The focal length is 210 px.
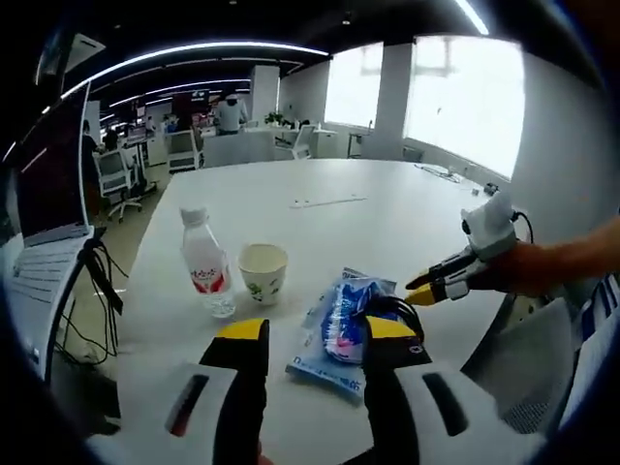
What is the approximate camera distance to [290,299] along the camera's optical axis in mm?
317

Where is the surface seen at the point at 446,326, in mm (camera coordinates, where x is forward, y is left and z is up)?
(273, -225, -166)

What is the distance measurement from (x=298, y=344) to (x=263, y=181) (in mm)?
676

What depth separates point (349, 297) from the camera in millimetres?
300

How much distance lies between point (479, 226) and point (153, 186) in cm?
362.0

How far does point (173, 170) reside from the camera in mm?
2092

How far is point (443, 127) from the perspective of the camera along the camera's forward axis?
6.829 ft

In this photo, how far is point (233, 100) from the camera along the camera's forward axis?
2.115 metres

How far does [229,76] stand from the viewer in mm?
4602

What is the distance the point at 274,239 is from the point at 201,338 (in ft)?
0.890

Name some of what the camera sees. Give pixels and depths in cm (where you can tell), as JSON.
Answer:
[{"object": "blue packet", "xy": [343, 325], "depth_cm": 26.1}, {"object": "paper cup", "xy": [261, 273], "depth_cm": 25.4}, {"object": "bottle", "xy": [205, 273], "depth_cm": 21.4}, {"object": "white table", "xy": [388, 209], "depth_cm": 65.7}, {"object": "black cable", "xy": [395, 308]}]

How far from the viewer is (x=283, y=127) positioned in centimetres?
313.7

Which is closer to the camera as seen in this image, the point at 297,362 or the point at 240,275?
the point at 297,362

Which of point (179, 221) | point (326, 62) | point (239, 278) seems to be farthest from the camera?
point (326, 62)

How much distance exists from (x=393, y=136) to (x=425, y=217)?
2.647 m

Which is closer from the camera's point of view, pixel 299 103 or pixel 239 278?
pixel 239 278

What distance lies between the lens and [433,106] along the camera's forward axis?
6.850ft

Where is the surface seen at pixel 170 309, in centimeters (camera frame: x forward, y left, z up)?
(25.6, 23.9, -12.9)
